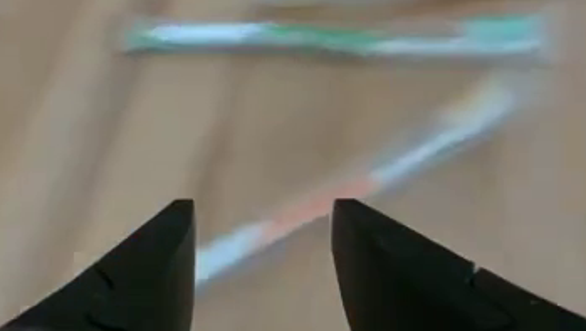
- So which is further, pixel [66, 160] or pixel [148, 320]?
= pixel [66, 160]
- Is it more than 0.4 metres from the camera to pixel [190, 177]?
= no
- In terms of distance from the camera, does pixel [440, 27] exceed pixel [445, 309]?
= yes
